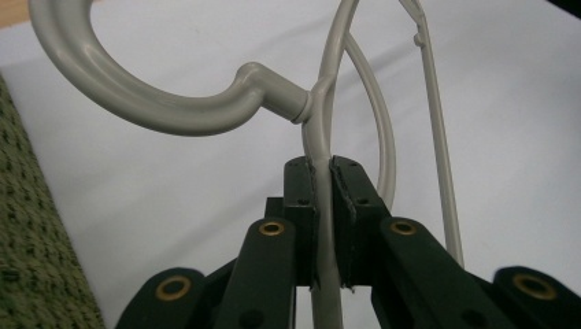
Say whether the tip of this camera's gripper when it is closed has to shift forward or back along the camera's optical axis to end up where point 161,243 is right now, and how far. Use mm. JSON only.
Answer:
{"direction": "forward", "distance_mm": 89}

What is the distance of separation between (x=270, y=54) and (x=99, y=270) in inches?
9.34

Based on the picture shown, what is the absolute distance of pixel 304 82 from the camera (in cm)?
28.8

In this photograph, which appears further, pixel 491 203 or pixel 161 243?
pixel 491 203

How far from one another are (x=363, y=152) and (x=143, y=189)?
17.8cm

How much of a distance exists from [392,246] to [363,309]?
0.153m

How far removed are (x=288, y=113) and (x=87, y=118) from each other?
22.9cm

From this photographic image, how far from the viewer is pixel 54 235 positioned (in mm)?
182

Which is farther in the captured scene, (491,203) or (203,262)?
(491,203)

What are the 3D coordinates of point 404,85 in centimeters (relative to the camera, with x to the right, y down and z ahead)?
(11.7, -7.9, 29.9)

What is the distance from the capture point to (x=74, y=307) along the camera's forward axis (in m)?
0.158

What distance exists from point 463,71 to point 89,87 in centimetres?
35.5

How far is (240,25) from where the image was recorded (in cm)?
32.0

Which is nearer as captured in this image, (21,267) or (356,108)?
(21,267)

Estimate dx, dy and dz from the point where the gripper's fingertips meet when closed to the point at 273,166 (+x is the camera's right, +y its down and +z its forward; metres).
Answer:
(-0.023, -0.004, 0.127)

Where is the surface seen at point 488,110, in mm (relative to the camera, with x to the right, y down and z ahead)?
(199, -53, 293)

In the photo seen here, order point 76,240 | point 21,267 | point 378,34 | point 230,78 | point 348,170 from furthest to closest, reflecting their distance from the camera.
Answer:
point 378,34 > point 230,78 > point 76,240 > point 21,267 > point 348,170

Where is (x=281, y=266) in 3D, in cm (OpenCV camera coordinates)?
(-0.1, 2.0, 5.8)

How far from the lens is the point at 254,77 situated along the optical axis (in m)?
0.083

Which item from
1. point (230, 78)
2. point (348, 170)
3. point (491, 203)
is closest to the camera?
point (348, 170)

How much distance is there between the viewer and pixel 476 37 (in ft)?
1.151

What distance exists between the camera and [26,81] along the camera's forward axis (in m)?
0.257

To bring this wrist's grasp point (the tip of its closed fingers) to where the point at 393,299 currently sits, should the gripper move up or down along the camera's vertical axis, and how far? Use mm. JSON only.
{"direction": "down", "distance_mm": 24}

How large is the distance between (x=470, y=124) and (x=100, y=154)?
327mm

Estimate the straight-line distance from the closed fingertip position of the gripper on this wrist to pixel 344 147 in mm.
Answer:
149

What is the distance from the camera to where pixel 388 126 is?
0.851 feet

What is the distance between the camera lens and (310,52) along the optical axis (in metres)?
0.310
